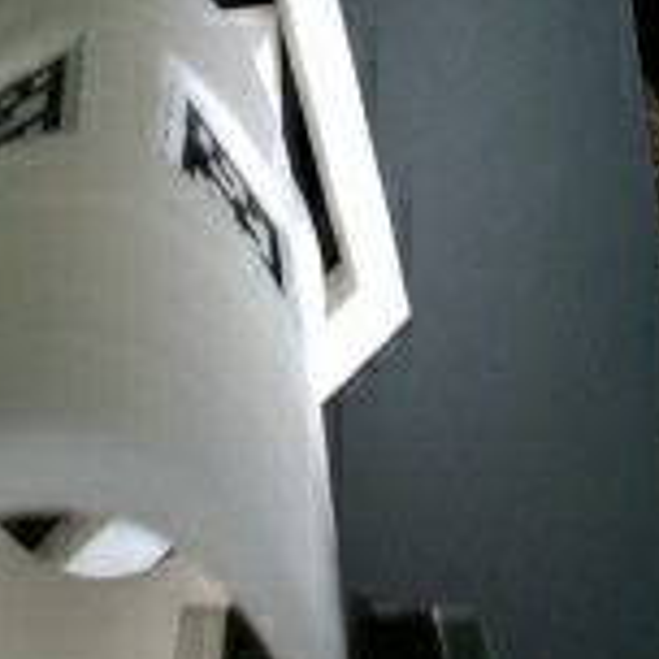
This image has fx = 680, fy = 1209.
> Camera distance of point <557, 652>, in inches? A rough figure will do.
16
> Camera distance of point <279, 75>, in inches? A rough figure will do.
12
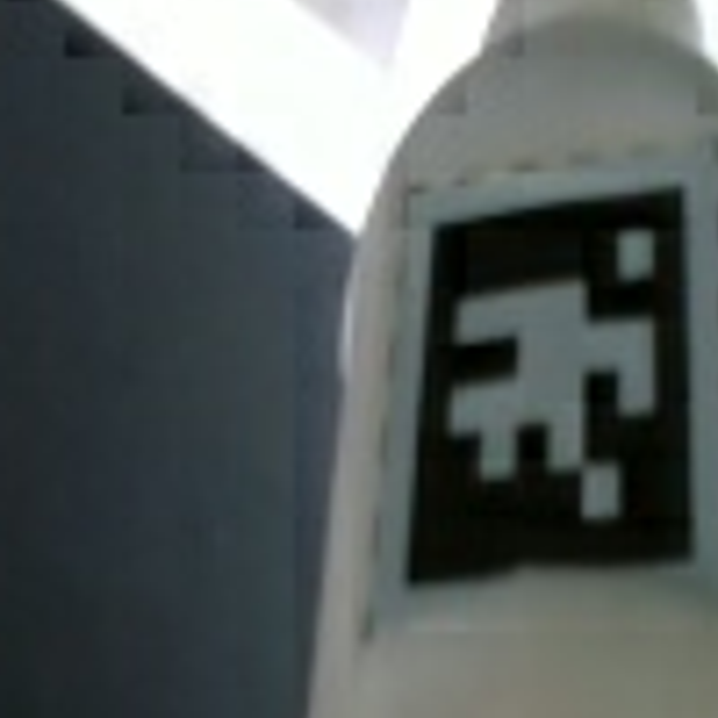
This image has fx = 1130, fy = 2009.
> Camera distance of point <240, 685>, in inches? A rough figure will do.
13
> Camera distance of point <305, 613>, in inches? A rough figure will do.
12
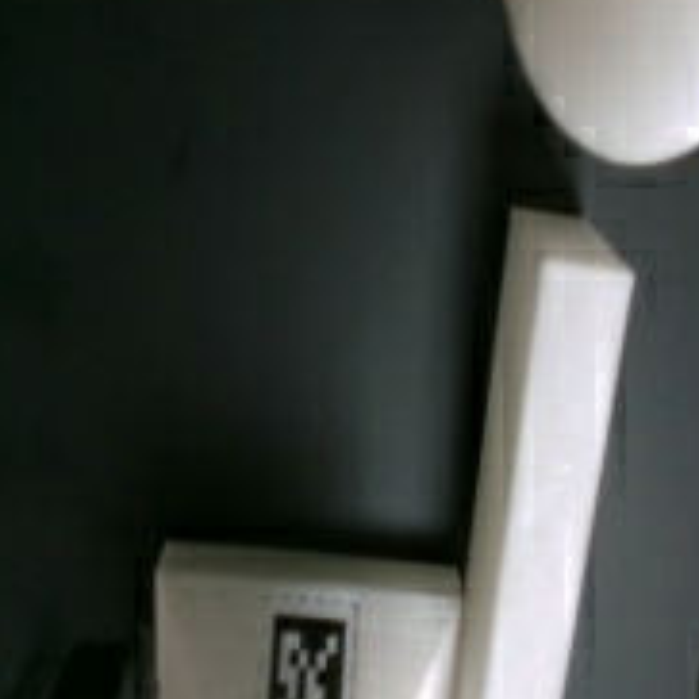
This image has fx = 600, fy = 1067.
> Camera distance of point <247, 320>, in inches? A rough figure will do.
6
> Camera distance of point <677, 24>, in inches? A rough figure will do.
4
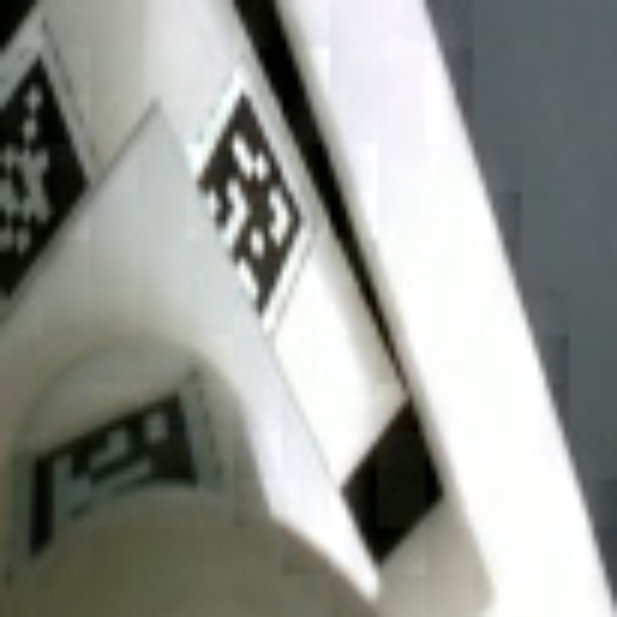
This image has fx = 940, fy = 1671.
> Camera distance of point <284, 308>, in inches? A rough figure will do.
8
> Camera distance of point <152, 20>, in inches? A rough figure will do.
7
